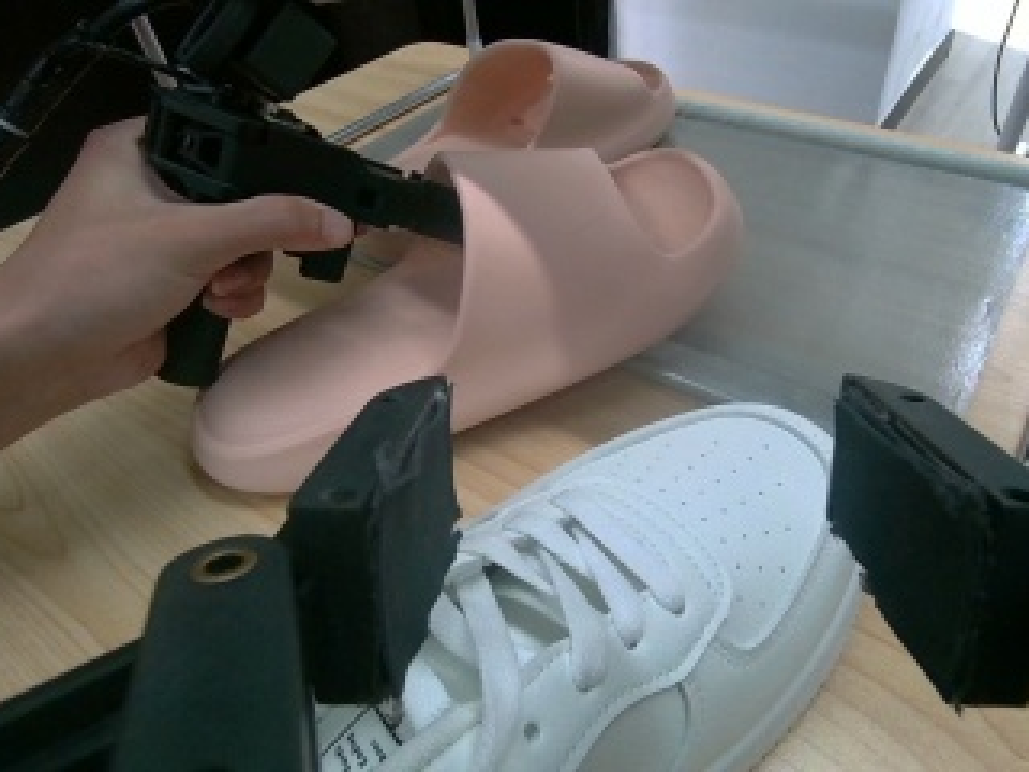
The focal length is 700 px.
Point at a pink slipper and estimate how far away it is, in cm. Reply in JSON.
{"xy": [596, 255], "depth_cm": 27.5}
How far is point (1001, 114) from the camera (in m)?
1.840
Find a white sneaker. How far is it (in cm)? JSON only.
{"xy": [638, 625], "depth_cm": 15.4}
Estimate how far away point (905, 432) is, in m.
0.085
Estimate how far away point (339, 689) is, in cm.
7.4
